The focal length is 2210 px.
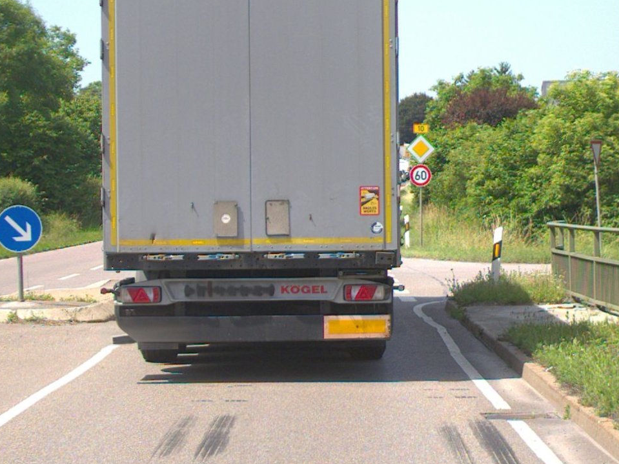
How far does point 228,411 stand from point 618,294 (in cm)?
1050

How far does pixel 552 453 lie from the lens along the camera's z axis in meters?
13.8

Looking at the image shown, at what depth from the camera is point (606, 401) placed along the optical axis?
607 inches

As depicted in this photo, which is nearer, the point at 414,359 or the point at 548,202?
the point at 414,359

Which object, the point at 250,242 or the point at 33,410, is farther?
the point at 250,242

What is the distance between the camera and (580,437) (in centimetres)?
1463

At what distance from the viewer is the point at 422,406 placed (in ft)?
55.3

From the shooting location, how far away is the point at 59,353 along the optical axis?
22.4m

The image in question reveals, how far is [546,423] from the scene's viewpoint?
15.5 m

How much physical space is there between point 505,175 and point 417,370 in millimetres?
53040

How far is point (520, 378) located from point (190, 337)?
293 cm

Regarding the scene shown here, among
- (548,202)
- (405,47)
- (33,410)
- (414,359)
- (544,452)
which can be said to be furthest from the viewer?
(548,202)

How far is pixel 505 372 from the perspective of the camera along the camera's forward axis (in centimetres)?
1980

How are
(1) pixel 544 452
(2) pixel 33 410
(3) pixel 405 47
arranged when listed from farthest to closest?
1. (3) pixel 405 47
2. (2) pixel 33 410
3. (1) pixel 544 452

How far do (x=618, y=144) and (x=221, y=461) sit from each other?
4027cm

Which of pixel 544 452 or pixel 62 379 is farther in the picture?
pixel 62 379

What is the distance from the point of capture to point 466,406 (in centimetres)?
1676

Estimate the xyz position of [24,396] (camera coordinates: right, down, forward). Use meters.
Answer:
(-2.29, 1.31, 17.76)

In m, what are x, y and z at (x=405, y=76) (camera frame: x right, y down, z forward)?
(0.79, -1.28, 18.36)

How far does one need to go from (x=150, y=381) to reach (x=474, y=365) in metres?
3.36

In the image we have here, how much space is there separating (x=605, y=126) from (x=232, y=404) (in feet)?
154

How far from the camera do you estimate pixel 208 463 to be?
1327 cm

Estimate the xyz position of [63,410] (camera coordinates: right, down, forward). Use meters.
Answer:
(-1.82, 1.32, 16.44)
